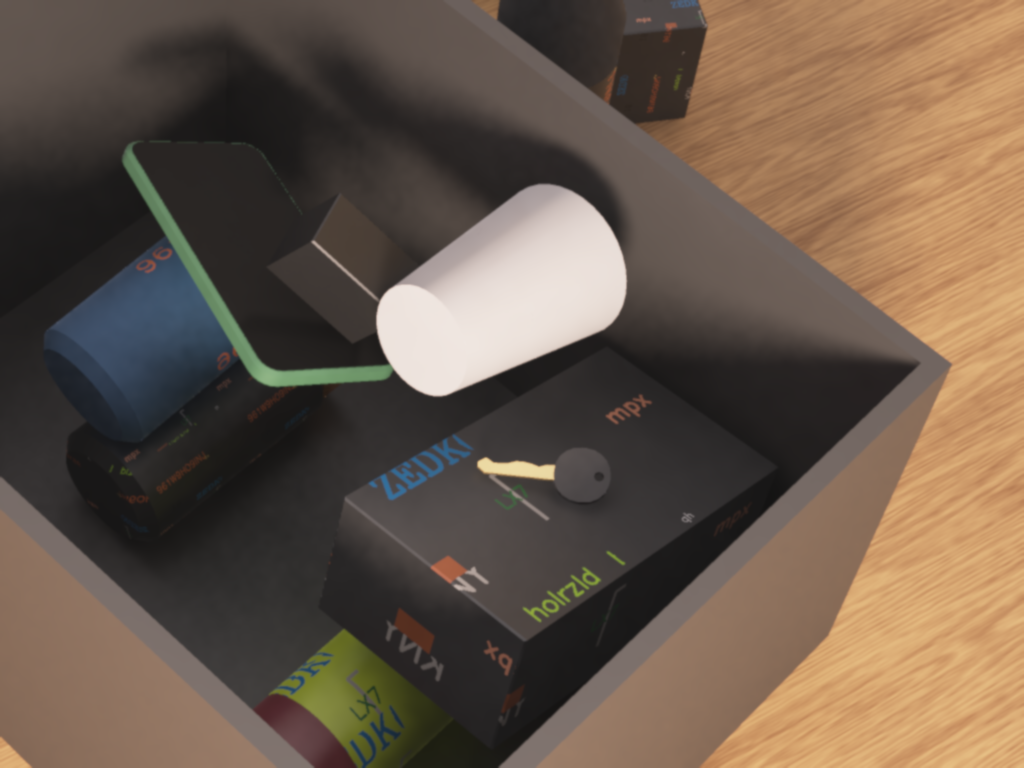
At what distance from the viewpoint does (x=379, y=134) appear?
1065mm

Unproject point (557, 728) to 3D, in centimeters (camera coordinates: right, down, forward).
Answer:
(1.5, 11.6, 78.2)

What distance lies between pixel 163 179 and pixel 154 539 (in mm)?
168

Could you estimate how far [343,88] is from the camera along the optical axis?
1063 millimetres

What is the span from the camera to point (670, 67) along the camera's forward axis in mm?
1197

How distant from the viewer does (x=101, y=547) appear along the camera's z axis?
1.05m

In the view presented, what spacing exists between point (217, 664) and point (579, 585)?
20.6 cm

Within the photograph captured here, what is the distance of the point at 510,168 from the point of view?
100.5 centimetres

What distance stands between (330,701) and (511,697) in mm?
98

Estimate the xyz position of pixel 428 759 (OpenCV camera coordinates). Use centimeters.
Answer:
(-3.6, 16.3, 100.7)

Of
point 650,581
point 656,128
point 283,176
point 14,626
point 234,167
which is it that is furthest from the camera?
point 656,128

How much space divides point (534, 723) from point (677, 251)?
0.22 meters

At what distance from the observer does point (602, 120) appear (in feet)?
3.07

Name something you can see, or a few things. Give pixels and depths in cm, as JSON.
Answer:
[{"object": "cup", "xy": [504, 292], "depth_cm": 89.4}, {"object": "key", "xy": [563, 474], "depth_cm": 93.4}]

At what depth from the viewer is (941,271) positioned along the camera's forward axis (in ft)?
3.92

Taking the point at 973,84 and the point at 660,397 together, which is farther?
the point at 973,84

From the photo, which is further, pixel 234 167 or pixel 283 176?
pixel 283 176

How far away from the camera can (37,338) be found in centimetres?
111.0
